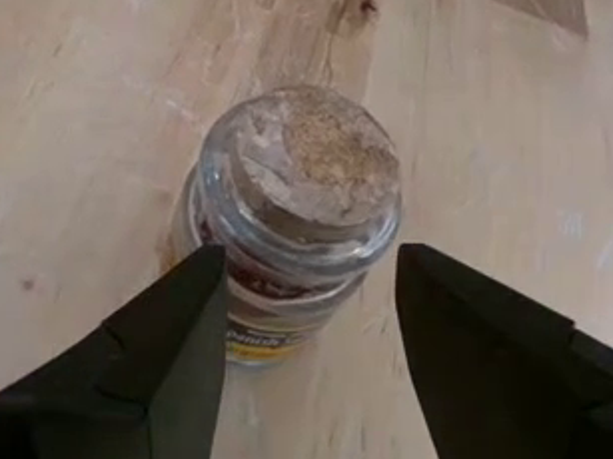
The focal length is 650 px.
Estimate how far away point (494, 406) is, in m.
0.068
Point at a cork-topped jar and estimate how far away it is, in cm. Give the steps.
Position in the image: (294, 194)
Edge pixels: (205, 142), (355, 292)
Apparent size = sqrt((355 - 205)^2 + (292 - 142)^2) = 212 px
Physical size ≈ 4.1 cm
Depth = focal length * physical size / apparent size = 650 * 4.1 / 212 = 12.6 cm
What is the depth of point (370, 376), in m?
0.154
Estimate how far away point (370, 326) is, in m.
0.162
